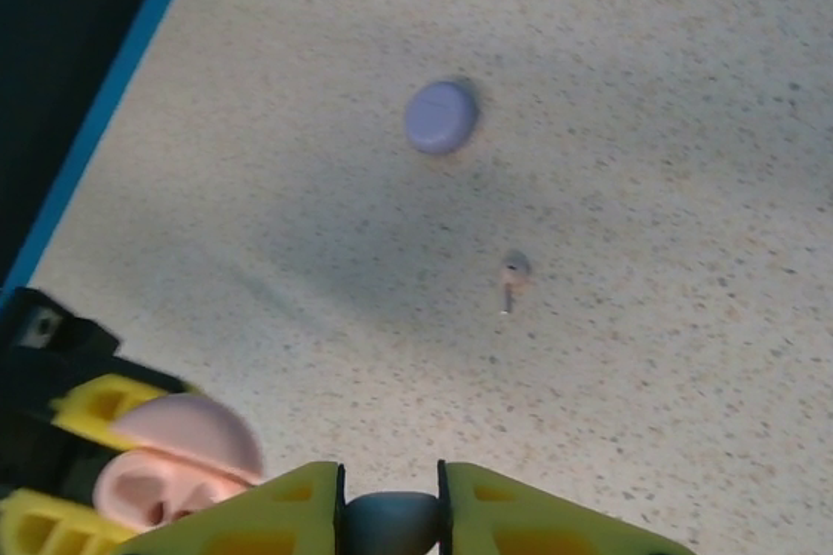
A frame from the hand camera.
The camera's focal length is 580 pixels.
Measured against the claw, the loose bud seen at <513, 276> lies right.
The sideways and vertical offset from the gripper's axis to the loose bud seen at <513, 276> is 7 cm to the right and 7 cm down.
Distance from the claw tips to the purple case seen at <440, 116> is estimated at 32 cm.
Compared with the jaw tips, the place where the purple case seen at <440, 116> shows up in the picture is higher.
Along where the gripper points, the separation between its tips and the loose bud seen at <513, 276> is 23 cm.
